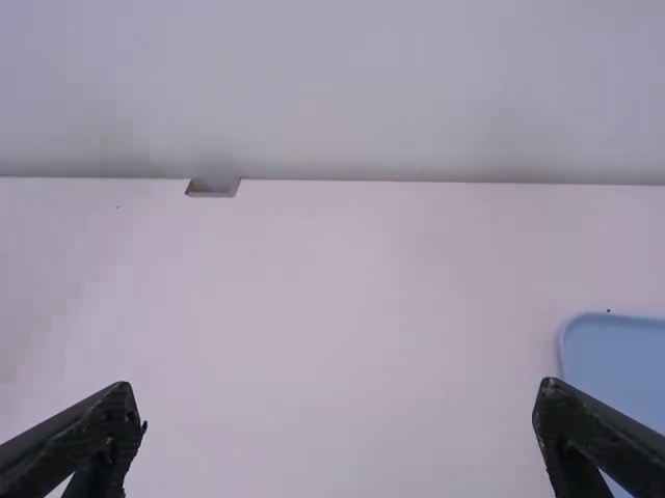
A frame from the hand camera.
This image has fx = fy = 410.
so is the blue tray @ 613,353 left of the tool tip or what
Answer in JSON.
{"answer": false}
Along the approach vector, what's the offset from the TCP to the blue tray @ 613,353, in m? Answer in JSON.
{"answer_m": 0.187}
